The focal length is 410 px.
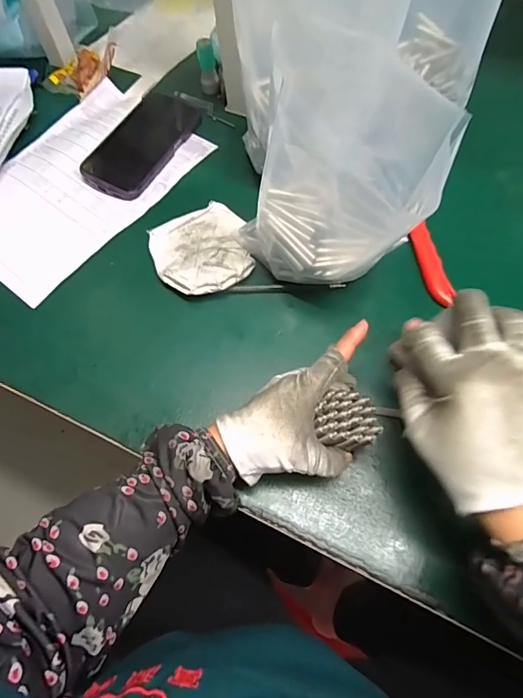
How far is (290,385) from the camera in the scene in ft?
1.024

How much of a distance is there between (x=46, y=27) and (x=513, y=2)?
0.750m

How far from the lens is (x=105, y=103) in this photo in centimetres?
57.7

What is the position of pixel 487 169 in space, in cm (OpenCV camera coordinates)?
(27.7, -22.0, 50.8)

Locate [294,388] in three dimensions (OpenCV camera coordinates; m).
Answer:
(0.025, 0.029, 0.309)

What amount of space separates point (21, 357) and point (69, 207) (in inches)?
7.96

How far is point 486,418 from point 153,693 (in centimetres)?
23.5

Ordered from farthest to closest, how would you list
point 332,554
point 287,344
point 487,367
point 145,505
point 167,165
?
point 167,165 → point 287,344 → point 332,554 → point 145,505 → point 487,367

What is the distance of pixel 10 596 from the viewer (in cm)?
24.9

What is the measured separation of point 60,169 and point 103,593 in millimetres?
485

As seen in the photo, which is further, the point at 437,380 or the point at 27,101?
the point at 27,101

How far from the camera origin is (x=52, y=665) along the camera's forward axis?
243 millimetres

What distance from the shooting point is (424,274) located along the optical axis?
0.422 meters

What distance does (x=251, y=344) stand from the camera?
15.70 inches

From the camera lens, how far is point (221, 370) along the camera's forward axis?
39.1cm

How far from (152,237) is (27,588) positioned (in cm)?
34.3

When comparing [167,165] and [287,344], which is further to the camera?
[167,165]

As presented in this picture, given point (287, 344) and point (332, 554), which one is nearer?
point (332, 554)

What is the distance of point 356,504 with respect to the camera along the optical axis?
0.330 meters

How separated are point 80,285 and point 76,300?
1.9cm

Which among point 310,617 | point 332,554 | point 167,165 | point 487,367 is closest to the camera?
point 487,367

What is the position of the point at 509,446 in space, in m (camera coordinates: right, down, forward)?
(0.140, 0.055, 0.234)

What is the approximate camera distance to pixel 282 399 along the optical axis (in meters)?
0.308
